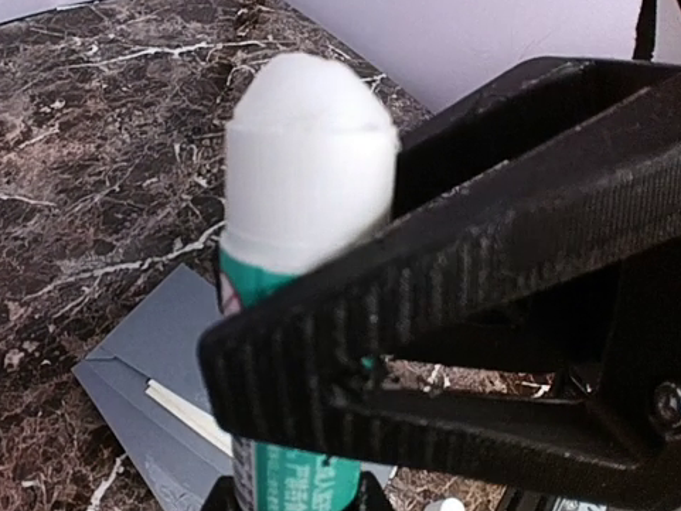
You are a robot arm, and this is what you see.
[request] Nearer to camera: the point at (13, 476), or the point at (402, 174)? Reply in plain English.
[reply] For the point at (13, 476) versus the point at (402, 174), closer to the camera is the point at (402, 174).
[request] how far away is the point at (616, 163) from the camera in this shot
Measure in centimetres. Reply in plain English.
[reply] The camera is separated from the point at (616, 163) by 4.4 cm.
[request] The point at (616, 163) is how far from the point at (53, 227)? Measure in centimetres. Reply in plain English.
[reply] From the point at (53, 227) to the point at (616, 163) it is 37.2 cm.
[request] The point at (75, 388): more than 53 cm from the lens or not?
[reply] Nope.
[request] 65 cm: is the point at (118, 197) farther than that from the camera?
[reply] Nope.
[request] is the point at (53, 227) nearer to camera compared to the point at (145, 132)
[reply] Yep.
